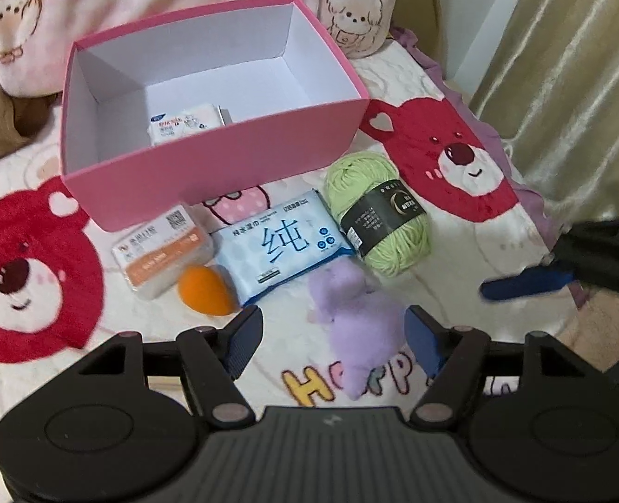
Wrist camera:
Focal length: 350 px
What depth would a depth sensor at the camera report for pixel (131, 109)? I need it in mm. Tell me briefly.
The camera depth at pixel (131, 109) is 362 millimeters.
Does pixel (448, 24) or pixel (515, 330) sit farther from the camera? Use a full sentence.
Comparing pixel (448, 24) with pixel (515, 330), the object at greater depth is pixel (448, 24).
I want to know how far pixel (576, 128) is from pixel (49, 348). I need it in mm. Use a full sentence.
Measured in 3D, the distance from pixel (576, 128) to pixel (49, 348) is 892 millimeters.
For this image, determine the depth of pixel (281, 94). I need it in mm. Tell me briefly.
The camera is separated from pixel (281, 94) by 401 millimeters.
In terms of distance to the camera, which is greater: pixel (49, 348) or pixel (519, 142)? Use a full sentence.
Comparing pixel (49, 348) with pixel (519, 142), the object at greater depth is pixel (519, 142).
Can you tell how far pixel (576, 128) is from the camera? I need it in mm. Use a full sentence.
The distance from the camera to pixel (576, 128) comes out to 516 millimeters.
